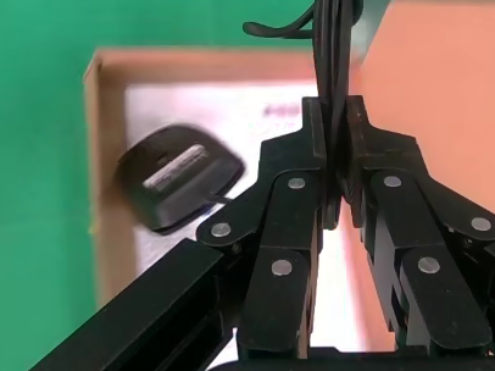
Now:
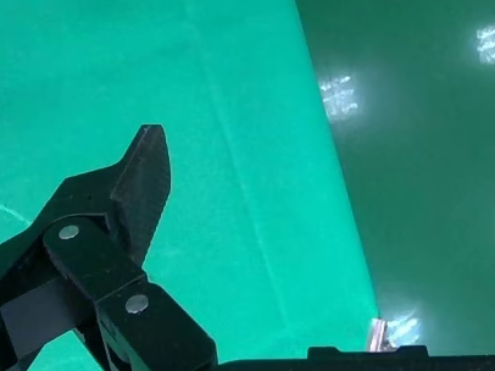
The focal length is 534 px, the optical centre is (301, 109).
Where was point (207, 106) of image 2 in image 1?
out of view
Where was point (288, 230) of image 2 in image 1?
out of view
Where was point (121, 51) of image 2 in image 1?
out of view
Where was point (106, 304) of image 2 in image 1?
on the gripper
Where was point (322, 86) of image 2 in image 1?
out of view
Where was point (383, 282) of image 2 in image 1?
out of view
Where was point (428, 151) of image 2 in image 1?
out of view
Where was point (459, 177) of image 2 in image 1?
out of view
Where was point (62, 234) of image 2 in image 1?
on the gripper
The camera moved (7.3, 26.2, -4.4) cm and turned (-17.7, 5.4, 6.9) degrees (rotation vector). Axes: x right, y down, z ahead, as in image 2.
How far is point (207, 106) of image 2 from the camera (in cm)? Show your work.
Same point in image 1: out of view, so can't triangulate
Depth ≈ 44.3 cm
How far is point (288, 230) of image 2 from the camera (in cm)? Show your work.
Same point in image 1: out of view, so can't triangulate
Depth ≈ 48.3 cm
